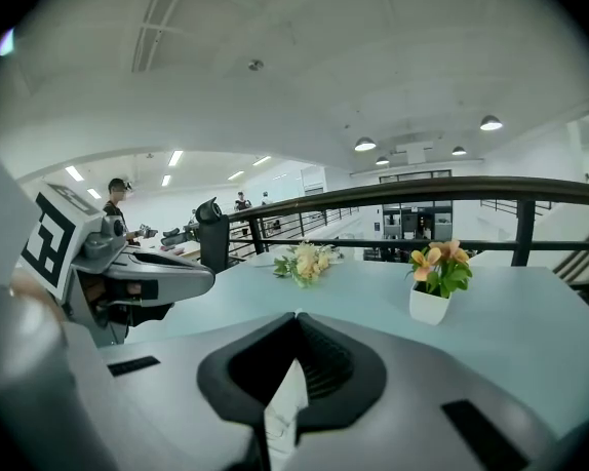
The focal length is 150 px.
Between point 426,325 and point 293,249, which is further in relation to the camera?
point 293,249

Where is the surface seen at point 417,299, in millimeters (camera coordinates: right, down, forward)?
(209, 108, 210)

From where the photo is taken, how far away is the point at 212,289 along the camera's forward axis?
48.7cm

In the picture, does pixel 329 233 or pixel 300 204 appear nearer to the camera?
pixel 300 204

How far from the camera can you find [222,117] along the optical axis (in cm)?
212.2

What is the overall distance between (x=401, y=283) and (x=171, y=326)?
59.3 cm

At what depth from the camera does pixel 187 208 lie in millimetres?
5002

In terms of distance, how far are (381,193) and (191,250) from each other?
5.426 feet

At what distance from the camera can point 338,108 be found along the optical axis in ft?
10.140

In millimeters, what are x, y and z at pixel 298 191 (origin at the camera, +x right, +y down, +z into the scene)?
(126, -1599, 5488)

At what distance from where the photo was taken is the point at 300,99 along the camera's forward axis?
8.989 ft

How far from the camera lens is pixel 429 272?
0.191 m

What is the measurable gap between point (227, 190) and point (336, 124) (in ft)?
15.344

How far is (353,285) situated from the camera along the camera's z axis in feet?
1.252

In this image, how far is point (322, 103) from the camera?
9.582ft

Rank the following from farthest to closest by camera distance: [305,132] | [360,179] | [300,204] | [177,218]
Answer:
[360,179]
[177,218]
[305,132]
[300,204]

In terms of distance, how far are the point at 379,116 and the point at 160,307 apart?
16.987ft

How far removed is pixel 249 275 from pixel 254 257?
21.6 cm

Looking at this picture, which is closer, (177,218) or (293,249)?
(293,249)

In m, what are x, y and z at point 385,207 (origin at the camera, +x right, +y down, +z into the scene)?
(3.930, -1.221, 6.080)

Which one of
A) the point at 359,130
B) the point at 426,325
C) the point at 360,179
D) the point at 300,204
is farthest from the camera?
the point at 360,179

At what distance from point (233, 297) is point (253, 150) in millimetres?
3104

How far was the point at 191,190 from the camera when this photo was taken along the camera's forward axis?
5098mm
